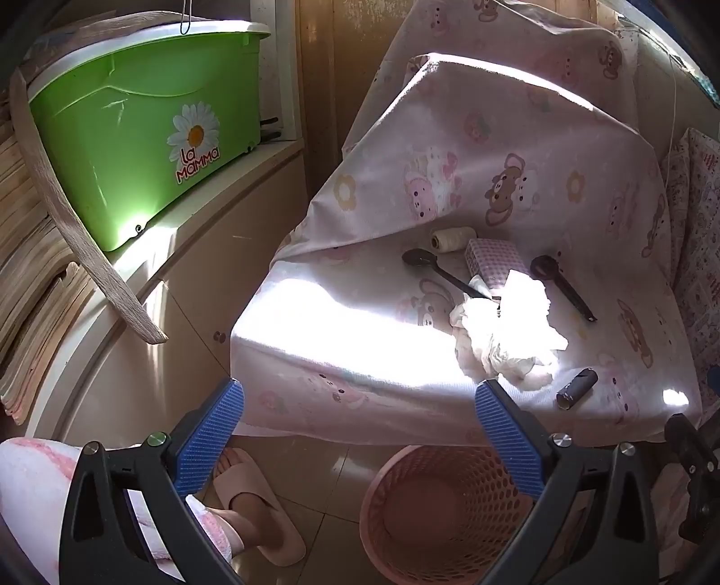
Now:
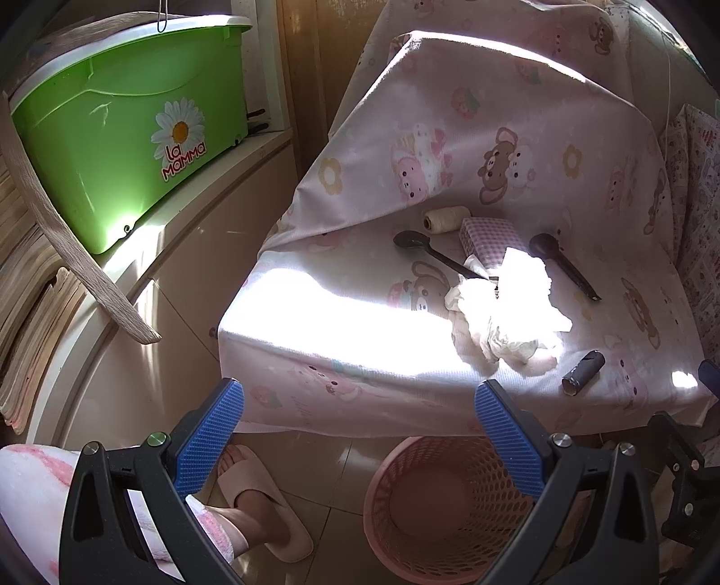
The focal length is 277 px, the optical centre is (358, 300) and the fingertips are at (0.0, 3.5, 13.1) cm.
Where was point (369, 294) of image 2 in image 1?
[378, 308]
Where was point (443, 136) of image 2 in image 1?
[455, 159]
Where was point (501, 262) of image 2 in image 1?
[504, 283]
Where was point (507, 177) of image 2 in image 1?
[513, 200]
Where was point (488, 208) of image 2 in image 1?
[493, 229]
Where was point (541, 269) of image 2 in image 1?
[541, 291]
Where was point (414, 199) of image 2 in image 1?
[423, 218]
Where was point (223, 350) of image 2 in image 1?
[234, 355]
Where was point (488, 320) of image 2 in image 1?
[490, 337]
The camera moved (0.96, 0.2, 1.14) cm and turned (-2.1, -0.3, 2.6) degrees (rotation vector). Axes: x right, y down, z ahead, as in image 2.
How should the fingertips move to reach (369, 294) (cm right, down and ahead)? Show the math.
In image 1: (378, 308)
Lens distortion: small
Without the rotation = (378, 308) rotated by (2.1, 0.3, -2.6) degrees = (380, 297)
Disparity in x = 380 - 369 = 11 px
Pixels from centre = 380 - 358 = 22 px
Depth = (focal length · move right - pixels from centre · move ahead) / disparity = (277 · 0.96 - 22 · 1.14) / 11 = (265.92 - 25.08) / 11 = 240.84 / 11 = 21.9 cm
Right of the camera = (x - centre x) · depth / focal length = (369 - 358) · 21.9 / 277 = 0.9 cm
Down from the camera = (y - centre y) · depth / focal length = (294 - 300) · 21.9 / 277 = -0.5 cm
Offset = (right, down, depth) - fingertips = (0.9, -0.5, 21.9) - (0.0, 3.5, 13.1) = (0.9, -4.0, 8.8) cm
Between the fingers? no
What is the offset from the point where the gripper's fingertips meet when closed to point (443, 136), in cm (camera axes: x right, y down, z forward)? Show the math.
In image 1: (455, 159)
Lens distortion: too large to triangulate
Estimated depth ≈ 20.6 cm
Right of the camera ≈ 7.6 cm
Down from the camera ≈ -14.6 cm
Offset = (right, down, depth) - fingertips = (7.6, -14.6, 20.6) - (0.0, 3.5, 13.1) = (7.6, -18.1, 7.5) cm
Between the fingers? no
